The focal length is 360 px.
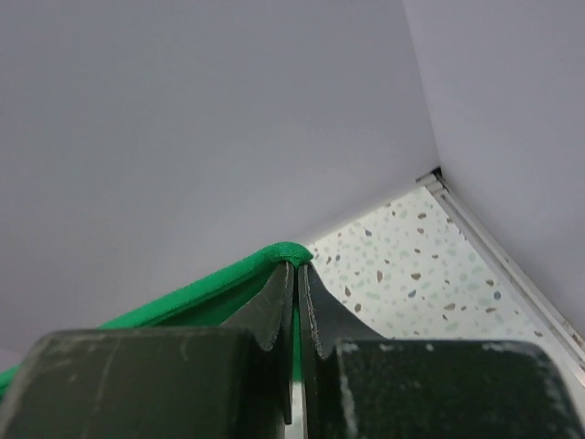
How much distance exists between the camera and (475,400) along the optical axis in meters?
0.030

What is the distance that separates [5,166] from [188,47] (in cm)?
37.6

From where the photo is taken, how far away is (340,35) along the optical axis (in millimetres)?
599

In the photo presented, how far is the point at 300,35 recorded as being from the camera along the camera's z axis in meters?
0.584

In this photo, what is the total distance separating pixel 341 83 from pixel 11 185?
0.616 m

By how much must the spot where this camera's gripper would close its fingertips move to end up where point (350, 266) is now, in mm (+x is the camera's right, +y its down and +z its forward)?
(113, 73, 644)

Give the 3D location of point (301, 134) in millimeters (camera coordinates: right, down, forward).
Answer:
(3, -178, 708)

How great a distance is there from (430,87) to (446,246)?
310 millimetres

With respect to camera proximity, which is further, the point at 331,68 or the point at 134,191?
the point at 134,191

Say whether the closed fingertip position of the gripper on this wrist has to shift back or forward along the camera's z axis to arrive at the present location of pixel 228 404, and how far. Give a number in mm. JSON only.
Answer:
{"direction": "back", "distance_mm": 117}

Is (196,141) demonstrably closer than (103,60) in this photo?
No

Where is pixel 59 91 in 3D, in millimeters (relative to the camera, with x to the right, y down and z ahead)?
(-372, -206, 550)

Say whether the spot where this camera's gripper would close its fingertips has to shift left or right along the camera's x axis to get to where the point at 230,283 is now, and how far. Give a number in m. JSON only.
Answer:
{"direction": "left", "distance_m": 0.027}

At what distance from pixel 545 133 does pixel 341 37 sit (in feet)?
1.161

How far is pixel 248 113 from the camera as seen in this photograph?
0.652m

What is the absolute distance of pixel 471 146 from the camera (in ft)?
2.074

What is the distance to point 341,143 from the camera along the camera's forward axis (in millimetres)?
744

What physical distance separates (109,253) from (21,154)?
26.6cm

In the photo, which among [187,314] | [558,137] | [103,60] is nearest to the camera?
[187,314]

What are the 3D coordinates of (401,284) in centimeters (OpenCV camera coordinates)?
(20.3, 11.8, 71.5)

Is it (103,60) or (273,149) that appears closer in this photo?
(103,60)

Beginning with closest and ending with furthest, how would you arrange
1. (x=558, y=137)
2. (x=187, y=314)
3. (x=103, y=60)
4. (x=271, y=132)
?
(x=187, y=314) → (x=558, y=137) → (x=103, y=60) → (x=271, y=132)

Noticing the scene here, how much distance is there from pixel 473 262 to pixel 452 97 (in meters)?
0.306

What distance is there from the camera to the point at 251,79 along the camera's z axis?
0.611m

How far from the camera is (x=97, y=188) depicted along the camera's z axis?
0.675 m

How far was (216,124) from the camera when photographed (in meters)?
0.650

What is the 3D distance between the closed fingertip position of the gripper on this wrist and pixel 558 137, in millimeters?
400
